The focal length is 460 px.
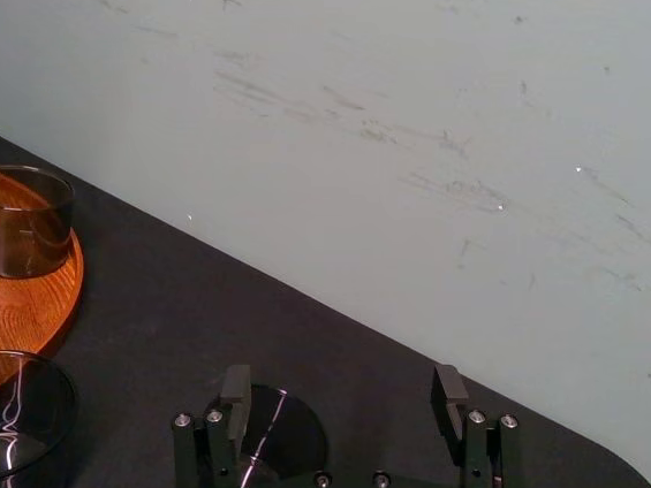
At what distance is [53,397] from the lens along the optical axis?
0.216m

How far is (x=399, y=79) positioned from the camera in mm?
363

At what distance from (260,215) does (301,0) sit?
0.627ft

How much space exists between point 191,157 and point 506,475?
1.277 feet

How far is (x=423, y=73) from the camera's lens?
35.6 cm

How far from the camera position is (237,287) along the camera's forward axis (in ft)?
1.355

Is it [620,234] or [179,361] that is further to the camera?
[620,234]

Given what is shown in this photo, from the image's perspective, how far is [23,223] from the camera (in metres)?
0.299

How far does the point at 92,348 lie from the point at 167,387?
0.057 m

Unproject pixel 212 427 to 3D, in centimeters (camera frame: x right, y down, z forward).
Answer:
(-3.7, 6.0, 14.8)

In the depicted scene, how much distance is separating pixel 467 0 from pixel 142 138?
1.051 feet

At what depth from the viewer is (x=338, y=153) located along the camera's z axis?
39.8 cm

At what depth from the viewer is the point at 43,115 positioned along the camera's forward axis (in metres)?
0.479

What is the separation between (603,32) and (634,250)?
0.547 ft

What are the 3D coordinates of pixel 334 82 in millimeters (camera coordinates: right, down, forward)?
(8, -135, 378)

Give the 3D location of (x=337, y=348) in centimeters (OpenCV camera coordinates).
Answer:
(1.0, 8.9, 38.7)

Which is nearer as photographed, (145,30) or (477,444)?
(477,444)

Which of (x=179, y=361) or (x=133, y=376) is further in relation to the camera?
(x=179, y=361)

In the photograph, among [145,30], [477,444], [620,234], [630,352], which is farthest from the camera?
[145,30]

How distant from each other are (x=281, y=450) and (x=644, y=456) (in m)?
0.360

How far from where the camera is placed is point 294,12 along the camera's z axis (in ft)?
1.210

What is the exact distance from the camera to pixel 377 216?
40.7cm

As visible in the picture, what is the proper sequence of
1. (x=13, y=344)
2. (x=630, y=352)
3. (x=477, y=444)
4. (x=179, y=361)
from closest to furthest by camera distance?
(x=477, y=444) → (x=13, y=344) → (x=179, y=361) → (x=630, y=352)
